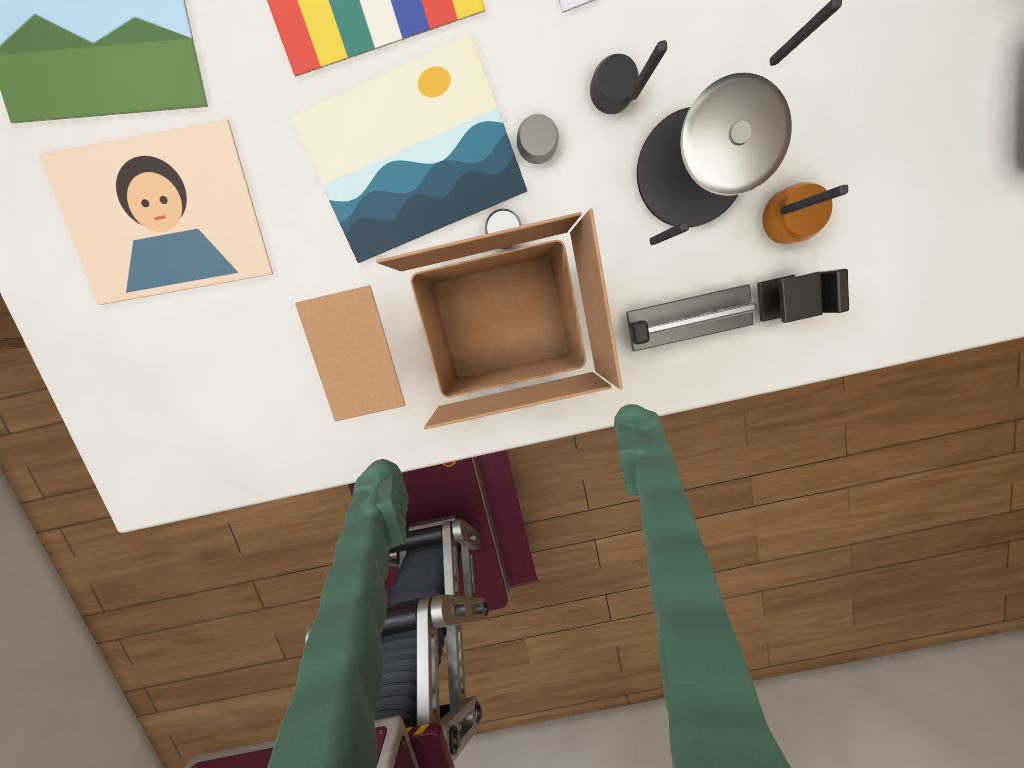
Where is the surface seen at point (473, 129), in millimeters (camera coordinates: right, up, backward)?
(-51, 340, -496)

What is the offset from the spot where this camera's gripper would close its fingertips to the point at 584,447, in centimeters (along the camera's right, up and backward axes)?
(27.3, -20.5, -121.9)

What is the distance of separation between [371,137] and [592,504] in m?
1.331

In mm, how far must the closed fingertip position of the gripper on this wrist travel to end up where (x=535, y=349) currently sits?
398

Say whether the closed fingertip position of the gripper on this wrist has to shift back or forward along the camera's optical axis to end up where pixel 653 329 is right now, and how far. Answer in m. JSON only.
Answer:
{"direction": "forward", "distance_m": 0.347}

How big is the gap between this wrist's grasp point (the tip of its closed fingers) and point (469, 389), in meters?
0.295

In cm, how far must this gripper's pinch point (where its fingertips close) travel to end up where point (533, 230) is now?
22.8

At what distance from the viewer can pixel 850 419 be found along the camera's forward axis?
4.532 feet

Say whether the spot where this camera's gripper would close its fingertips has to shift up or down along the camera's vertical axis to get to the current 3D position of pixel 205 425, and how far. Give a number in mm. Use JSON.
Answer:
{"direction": "down", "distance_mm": 31}

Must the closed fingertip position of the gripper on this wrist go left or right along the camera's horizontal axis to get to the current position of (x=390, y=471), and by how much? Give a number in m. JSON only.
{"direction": "left", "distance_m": 0.050}

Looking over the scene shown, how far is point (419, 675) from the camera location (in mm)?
616

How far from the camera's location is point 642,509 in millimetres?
98

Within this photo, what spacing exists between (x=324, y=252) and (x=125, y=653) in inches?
84.11

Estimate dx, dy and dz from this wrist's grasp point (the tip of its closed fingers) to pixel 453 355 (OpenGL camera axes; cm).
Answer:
(-8.7, 7.6, -38.7)

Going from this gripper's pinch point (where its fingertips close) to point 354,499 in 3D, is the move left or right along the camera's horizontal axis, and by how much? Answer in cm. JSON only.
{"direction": "left", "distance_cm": 6.0}

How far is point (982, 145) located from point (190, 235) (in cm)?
110.4

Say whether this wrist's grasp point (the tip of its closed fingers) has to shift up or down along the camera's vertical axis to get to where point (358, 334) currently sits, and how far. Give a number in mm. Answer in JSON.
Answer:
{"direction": "up", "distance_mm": 91}

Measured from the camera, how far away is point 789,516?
4.789 feet

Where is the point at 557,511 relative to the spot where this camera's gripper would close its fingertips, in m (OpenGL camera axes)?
(0.178, -0.462, -1.271)

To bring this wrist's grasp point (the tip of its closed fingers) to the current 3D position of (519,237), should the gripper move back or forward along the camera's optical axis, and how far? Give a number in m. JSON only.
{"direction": "forward", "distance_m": 0.172}
